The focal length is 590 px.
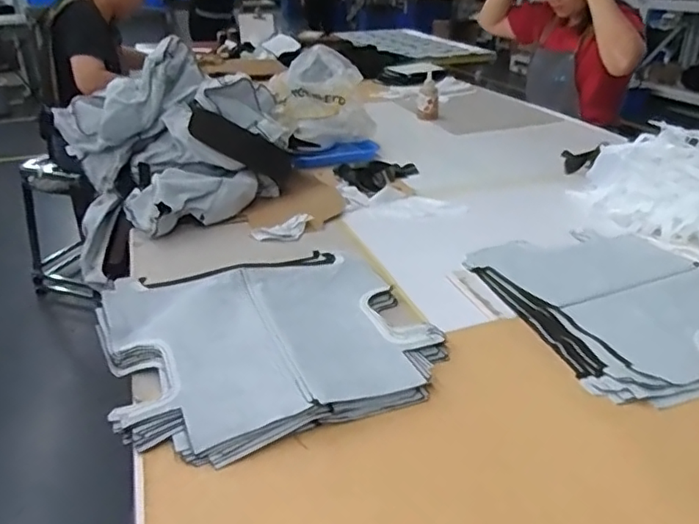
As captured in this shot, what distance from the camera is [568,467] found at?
0.57 metres

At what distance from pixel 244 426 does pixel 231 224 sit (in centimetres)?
56.2

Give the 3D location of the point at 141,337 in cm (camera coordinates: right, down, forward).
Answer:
(-25.3, 9.2, 71.2)

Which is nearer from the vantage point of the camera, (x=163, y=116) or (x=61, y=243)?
(x=163, y=116)

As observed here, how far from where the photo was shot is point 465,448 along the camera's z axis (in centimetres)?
58.2

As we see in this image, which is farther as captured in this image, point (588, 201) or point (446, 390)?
point (588, 201)

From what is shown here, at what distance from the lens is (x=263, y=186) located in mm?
1197

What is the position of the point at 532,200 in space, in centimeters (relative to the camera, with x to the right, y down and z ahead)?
(36.4, -12.2, 116.2)

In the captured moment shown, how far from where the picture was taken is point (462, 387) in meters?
0.65

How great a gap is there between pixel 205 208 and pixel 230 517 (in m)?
0.65

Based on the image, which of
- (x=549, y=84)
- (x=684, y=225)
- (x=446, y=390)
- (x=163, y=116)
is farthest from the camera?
(x=549, y=84)

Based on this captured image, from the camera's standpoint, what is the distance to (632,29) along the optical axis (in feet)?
5.00

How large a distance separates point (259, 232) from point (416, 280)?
0.30 meters

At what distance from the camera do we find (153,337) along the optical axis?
2.324ft

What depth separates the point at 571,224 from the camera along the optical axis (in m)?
1.07

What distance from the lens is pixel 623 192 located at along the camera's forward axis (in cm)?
107.2

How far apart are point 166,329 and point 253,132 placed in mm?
529

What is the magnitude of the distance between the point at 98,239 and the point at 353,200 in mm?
499

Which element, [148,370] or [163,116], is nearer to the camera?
[148,370]

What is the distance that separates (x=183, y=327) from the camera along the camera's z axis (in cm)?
71.8

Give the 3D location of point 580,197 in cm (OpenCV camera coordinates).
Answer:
(45.1, -12.6, 114.4)

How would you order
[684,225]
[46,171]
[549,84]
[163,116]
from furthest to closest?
[46,171] > [549,84] > [163,116] > [684,225]

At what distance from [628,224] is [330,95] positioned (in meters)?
0.75
